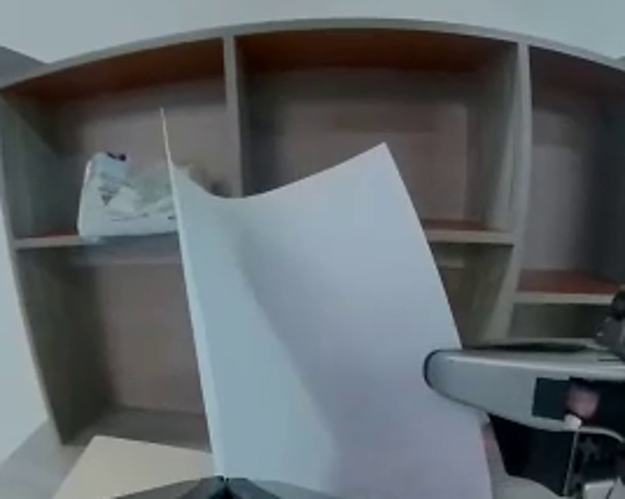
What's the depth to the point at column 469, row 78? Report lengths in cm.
47 centimeters
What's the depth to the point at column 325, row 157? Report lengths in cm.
49 centimeters
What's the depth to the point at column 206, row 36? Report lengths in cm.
33 centimeters
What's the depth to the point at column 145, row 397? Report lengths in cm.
54 centimeters
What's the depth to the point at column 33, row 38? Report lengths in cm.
43 centimeters
